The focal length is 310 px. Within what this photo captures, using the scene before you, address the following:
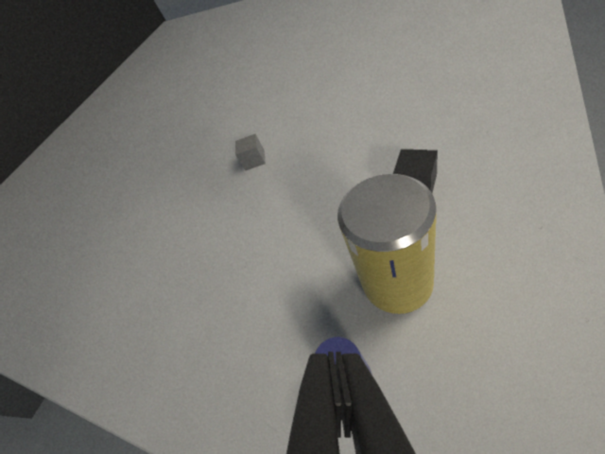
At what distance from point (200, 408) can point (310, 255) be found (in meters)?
0.184

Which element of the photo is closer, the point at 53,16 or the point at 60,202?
the point at 60,202

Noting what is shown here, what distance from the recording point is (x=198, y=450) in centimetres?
27.6

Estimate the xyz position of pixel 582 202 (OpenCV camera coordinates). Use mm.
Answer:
(263, -23, 296)

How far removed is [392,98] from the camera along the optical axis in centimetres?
47.1

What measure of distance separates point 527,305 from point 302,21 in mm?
749

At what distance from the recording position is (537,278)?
27.1 centimetres

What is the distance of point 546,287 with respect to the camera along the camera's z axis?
26.5 centimetres

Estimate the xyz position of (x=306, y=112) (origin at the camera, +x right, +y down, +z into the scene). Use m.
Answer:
(0.007, -0.190, 0.520)

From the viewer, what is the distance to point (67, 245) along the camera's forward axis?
51.5 cm

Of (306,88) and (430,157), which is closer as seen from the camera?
(430,157)

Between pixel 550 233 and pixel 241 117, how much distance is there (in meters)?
0.488

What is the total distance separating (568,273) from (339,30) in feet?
1.989

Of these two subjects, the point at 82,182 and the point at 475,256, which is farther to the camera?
the point at 82,182

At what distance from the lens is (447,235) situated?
1.046 ft

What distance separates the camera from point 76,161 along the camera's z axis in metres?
0.685

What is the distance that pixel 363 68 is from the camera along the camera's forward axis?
0.542 metres
